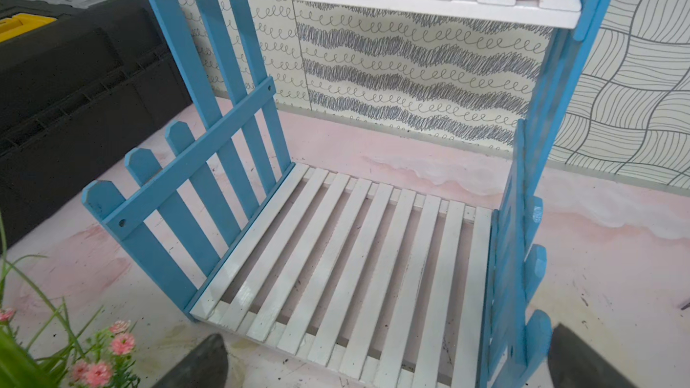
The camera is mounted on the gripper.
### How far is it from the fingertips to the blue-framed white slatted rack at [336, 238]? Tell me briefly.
Around 284 mm, I'd say.

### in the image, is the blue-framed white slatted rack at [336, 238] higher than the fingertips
Yes.

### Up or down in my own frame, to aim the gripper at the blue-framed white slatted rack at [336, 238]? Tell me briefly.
It's down.

